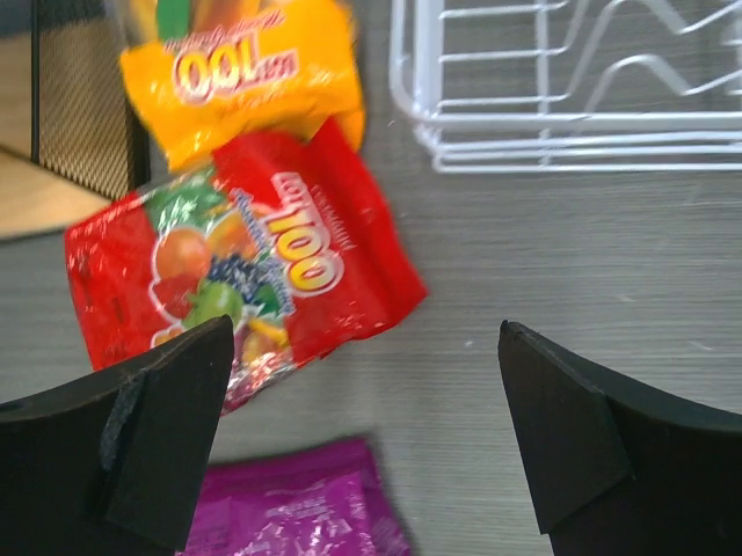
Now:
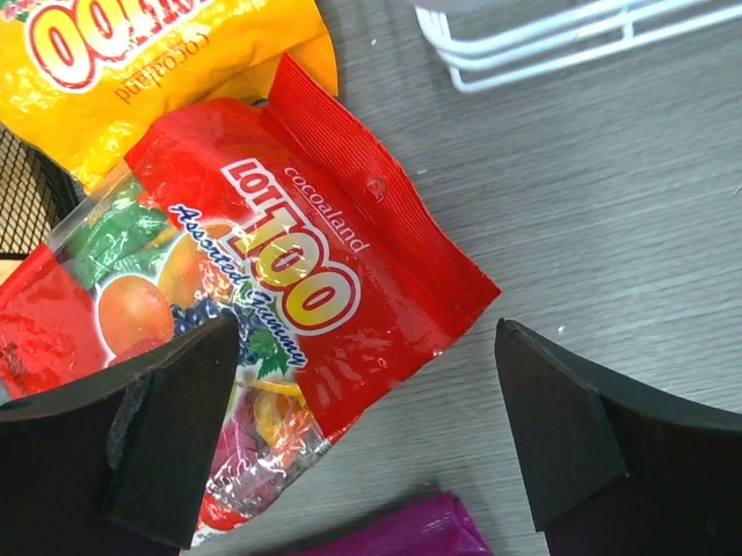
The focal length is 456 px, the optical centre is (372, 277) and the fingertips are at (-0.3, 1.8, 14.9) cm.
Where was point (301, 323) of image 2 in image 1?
[297, 285]
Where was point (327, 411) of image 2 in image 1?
[299, 346]
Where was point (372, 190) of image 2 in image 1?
[365, 215]
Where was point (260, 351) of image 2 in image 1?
[264, 298]
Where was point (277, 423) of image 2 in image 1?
[258, 355]
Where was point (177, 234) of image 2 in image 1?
[231, 209]
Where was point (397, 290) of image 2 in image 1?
[365, 280]
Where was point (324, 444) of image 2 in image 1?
[290, 367]
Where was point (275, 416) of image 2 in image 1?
[257, 350]
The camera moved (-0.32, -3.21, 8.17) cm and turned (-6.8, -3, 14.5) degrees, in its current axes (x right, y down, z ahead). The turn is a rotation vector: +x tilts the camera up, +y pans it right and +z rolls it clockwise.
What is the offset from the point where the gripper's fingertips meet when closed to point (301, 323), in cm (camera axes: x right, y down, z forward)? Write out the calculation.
Same point in image 1: (297, 285)
Lens distortion: small
Corrected for the turn = (297, 285) rotated by (6.8, 3, -14.5) degrees = (319, 247)
Parallax in y = 247 - 323 = -76 px
Pixels from centre = 247 - 277 = -30 px
Depth = (focal length * move down - pixels from centre * move ahead) / parallax = (456 * (-3.21) - (-30) * 8.17) / (-76) = (-1463.76 - (-245.1)) / (-76) = -1218.66 / (-76) = 16.0 cm
Right of the camera = (x - centre x) * depth / focal length = (301 - 372) * 16.0 / 456 = -2.5 cm
Down from the camera = (y - centre y) * depth / focal length = (323 - 277) * 16.0 / 456 = 1.6 cm
From the fingertips = (right, down, depth) - fingertips = (-2.5, 1.6, 16.0) - (-0.3, 1.8, 14.9) = (-2.2, -0.2, 1.1) cm
Would closing now pinch that exact spot? maybe
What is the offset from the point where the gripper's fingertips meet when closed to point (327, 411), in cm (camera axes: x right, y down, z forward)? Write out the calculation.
Same point in image 1: (299, 346)
Lens distortion: small
Corrected for the turn = (299, 346) rotated by (6.8, 3, -14.5) degrees = (336, 304)
Parallax in y = 304 - 411 = -107 px
Pixels from centre = 304 - 277 = 27 px
Depth = (focal length * move down - pixels from centre * move ahead) / parallax = (456 * (-3.21) - 27 * 8.17) / (-107) = (-1463.76 - 220.59) / (-107) = -1684.35 / (-107) = 15.7 cm
Right of the camera = (x - centre x) * depth / focal length = (327 - 372) * 15.7 / 456 = -1.5 cm
Down from the camera = (y - centre y) * depth / focal length = (411 - 277) * 15.7 / 456 = 4.6 cm
From the fingertips = (right, down, depth) - fingertips = (-1.5, 4.6, 15.7) - (-0.3, 1.8, 14.9) = (-1.2, 2.8, 0.8) cm
Would closing now pinch that exact spot? no
